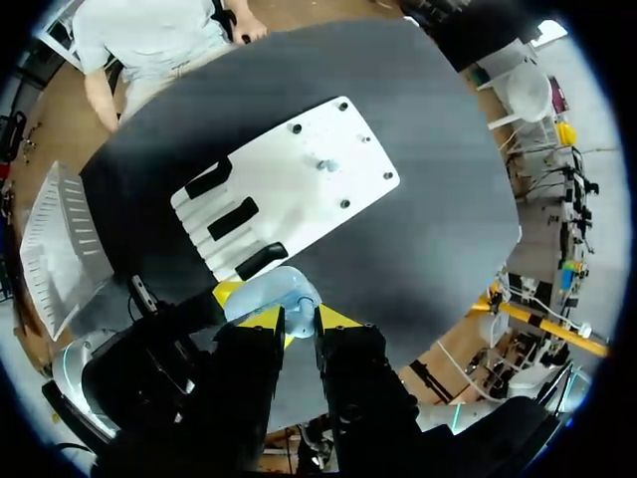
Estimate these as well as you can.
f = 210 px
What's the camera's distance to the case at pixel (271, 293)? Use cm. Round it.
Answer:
The case at pixel (271, 293) is at a depth of 11 centimetres.
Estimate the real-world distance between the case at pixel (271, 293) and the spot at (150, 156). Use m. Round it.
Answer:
A string stretched from the case at pixel (271, 293) to the spot at (150, 156) would measure 0.30 metres.
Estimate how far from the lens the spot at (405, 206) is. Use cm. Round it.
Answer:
From where the picture was taken, the spot at (405, 206) is about 30 centimetres away.
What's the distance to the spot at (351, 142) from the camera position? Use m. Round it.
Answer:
From the lens, the spot at (351, 142) is about 0.28 metres away.
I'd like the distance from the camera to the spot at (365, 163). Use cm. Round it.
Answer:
Along the camera's viewing axis, the spot at (365, 163) is 28 centimetres out.
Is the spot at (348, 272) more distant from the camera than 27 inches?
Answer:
no
